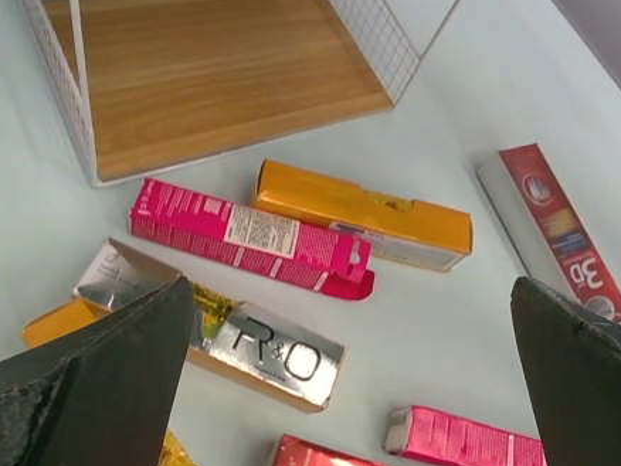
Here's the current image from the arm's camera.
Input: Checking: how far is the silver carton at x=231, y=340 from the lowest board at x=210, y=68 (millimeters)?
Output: about 267 mm
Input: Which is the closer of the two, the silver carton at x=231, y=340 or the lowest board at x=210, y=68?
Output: the silver carton
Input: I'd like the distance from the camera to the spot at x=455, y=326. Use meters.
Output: about 0.482 m
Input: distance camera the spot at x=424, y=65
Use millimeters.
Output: about 621 mm
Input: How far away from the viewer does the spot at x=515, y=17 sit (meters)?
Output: about 0.714 m
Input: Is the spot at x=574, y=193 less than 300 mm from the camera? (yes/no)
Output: no
